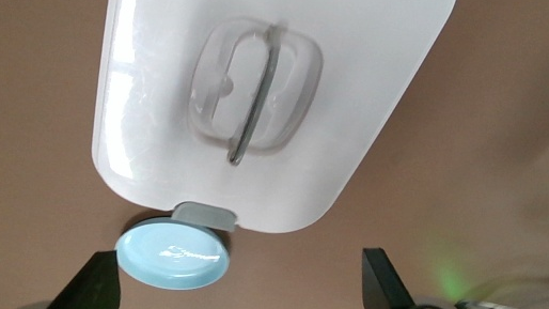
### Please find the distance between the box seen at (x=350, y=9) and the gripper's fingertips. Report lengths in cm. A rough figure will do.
20 cm.

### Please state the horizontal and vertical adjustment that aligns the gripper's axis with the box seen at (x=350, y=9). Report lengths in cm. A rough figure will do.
Right 7 cm and up 11 cm.

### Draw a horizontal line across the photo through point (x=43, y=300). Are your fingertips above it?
Yes.

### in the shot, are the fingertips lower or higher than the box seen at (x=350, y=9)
Lower.

